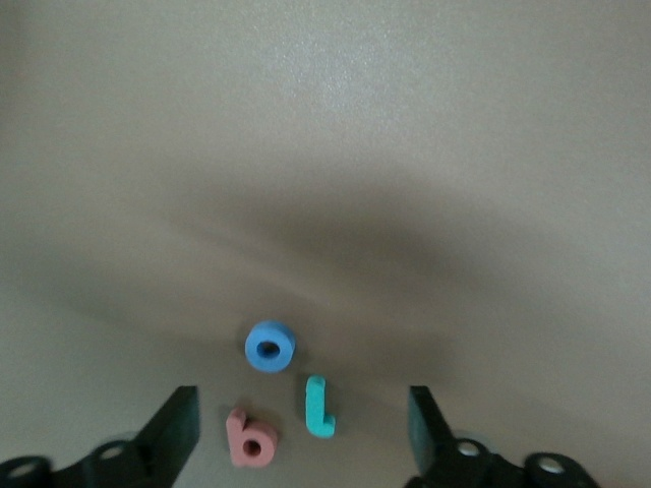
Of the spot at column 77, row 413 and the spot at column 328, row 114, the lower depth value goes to the spot at column 328, row 114.
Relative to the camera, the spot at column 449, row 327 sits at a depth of 196 mm.
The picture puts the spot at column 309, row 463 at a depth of 223 mm.
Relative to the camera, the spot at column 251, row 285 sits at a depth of 196 mm.
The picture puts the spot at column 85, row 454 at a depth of 232 mm.
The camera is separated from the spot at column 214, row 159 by 181 mm.
